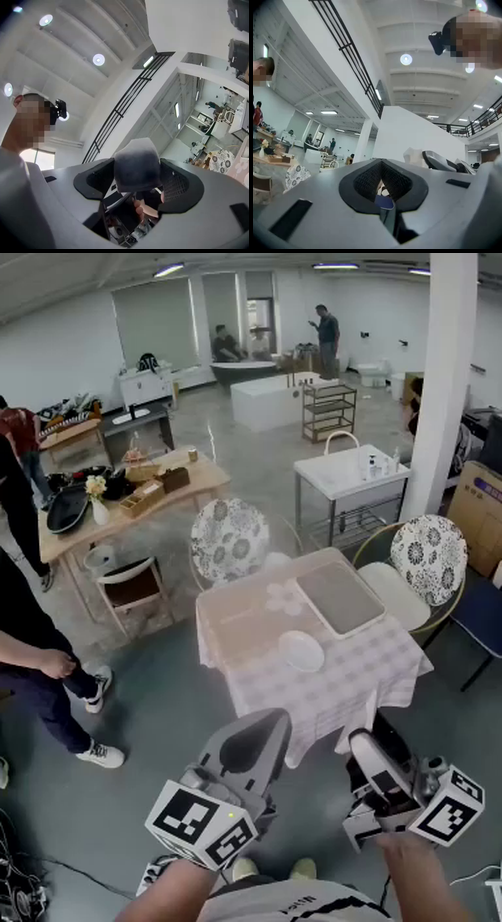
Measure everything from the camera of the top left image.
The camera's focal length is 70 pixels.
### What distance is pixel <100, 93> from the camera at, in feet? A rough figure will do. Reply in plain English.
Around 13 ft.

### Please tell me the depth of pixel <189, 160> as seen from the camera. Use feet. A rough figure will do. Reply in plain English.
13 ft or so.

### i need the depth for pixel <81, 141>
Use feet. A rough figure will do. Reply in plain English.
The depth is 13 ft.

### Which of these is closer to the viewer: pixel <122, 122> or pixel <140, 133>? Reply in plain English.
Pixel <122, 122>.

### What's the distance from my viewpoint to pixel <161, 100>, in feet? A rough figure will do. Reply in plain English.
The camera is 7 ft from pixel <161, 100>.

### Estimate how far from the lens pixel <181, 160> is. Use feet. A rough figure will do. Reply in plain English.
That's 15 ft.

